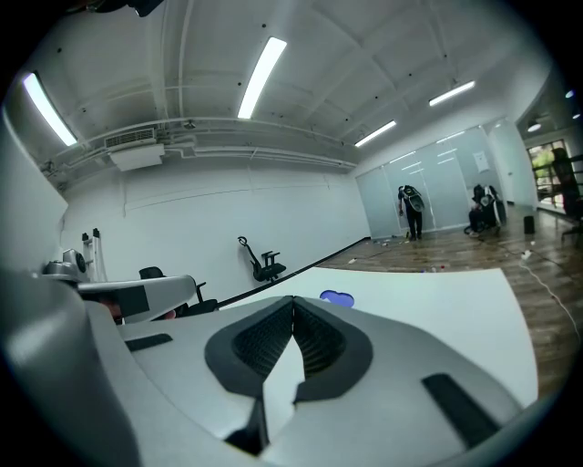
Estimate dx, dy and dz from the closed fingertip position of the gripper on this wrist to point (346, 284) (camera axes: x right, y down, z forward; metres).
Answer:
(0.215, 0.160, 0.400)

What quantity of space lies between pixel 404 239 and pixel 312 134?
12.103ft

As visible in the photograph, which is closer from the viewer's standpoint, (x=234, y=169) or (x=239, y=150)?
(x=239, y=150)

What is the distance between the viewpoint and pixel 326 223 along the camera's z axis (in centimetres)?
362.2

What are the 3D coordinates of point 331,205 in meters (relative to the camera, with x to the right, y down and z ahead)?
(1.059, -0.709, 3.826)

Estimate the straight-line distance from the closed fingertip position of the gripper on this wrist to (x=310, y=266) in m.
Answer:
3.184

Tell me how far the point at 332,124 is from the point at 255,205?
122.94 inches

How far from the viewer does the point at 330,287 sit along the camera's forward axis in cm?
52.2

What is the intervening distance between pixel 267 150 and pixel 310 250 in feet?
7.718

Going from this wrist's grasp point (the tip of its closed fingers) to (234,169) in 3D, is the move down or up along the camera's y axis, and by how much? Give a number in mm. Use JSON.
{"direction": "up", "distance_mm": 1340}

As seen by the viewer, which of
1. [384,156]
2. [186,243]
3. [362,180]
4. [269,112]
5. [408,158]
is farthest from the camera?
[362,180]

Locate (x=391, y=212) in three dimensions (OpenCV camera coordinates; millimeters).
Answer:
(2946, -558, 3657)

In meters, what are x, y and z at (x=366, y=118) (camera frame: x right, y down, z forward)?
(1.825, -2.827, 2.654)

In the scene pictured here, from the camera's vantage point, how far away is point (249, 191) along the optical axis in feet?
8.908

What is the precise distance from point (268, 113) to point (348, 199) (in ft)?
10.976

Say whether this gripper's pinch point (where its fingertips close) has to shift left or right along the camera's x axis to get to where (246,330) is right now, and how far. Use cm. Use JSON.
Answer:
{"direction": "left", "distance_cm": 2.3}

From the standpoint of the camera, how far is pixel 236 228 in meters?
2.485

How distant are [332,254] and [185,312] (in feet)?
10.896

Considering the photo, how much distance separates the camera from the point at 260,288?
2.527 metres

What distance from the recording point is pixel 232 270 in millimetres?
2331

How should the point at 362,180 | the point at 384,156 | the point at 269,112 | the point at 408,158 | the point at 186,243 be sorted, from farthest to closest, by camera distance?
the point at 362,180, the point at 384,156, the point at 408,158, the point at 269,112, the point at 186,243

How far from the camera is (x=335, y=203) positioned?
3.934 meters

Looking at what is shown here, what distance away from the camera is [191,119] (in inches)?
51.28

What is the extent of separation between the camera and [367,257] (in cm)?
272.2

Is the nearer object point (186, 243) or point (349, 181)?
point (186, 243)

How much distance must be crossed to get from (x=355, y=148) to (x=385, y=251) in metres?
3.604

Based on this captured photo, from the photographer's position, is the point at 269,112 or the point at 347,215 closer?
the point at 269,112
